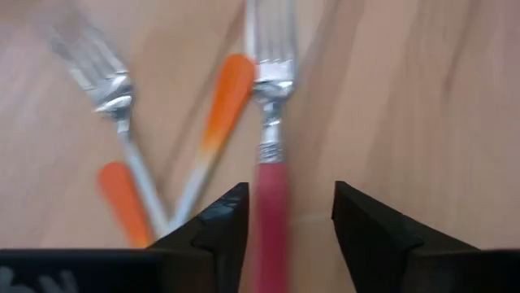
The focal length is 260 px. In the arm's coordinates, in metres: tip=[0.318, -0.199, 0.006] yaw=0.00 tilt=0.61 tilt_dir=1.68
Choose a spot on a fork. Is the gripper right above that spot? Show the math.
Fork: pixel (270, 19)
Going straight down, the gripper lands at: (286, 195)
Error right in the picture ≈ -0.006 m
Error up in the picture ≈ 0.094 m
Picture right, in the arm's axes = (cos(yaw), sin(yaw)) = (cos(0.00), sin(0.00)) = (1.000, 0.000)
Picture up, in the arm's axes = (-sin(yaw), cos(yaw)) = (0.000, 1.000)
Move = error right × picture right + error up × picture up = -0.006 × (1.000, 0.000) + 0.094 × (0.000, 1.000) = (-0.006, 0.094) m
Goal = tip + move = (0.318, -0.199) + (-0.006, 0.094) = (0.312, -0.105) m
Distance to move = √((-0.006)² + 0.094²) = 0.094 m
Lined up (within 0.02 m)? 0.094 ≥ 0.02, so no
